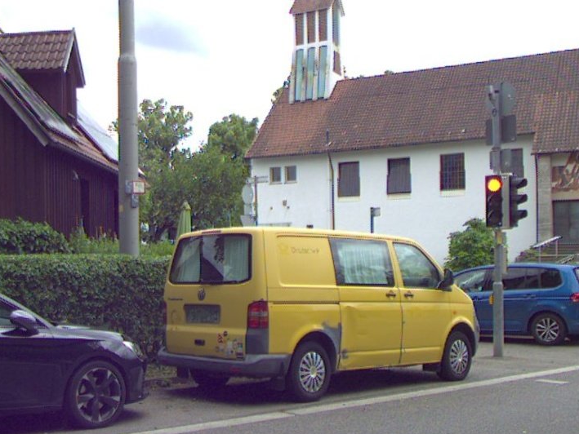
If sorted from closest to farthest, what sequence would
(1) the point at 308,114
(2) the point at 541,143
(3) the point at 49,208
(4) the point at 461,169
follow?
(3) the point at 49,208, (2) the point at 541,143, (4) the point at 461,169, (1) the point at 308,114

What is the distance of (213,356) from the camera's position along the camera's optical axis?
8.96 meters

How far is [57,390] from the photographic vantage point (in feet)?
23.1

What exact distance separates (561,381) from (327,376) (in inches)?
112

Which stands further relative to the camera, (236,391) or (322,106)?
(322,106)

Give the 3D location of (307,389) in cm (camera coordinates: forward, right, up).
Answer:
(915, 18, -187)

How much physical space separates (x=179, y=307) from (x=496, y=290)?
7.17 meters

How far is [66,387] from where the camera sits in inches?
283

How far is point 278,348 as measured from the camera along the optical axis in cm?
905

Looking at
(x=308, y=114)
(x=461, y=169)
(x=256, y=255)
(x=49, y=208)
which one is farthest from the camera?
(x=308, y=114)

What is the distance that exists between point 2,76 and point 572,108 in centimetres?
4093

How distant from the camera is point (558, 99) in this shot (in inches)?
2012

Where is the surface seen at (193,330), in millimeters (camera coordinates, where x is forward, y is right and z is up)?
(9246, -1118, -1270)

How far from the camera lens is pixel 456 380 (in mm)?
10768

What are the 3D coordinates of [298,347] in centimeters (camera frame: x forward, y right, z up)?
(917, 8, -142)

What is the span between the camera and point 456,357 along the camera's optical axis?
11.6 meters

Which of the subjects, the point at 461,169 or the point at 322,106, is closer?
the point at 461,169

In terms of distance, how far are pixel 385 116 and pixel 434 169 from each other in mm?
4917

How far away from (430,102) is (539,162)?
9174 millimetres

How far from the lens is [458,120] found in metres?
52.0

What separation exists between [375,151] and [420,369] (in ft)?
140

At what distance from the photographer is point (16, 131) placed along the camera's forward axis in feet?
50.7

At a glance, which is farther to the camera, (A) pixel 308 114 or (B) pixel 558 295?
(A) pixel 308 114
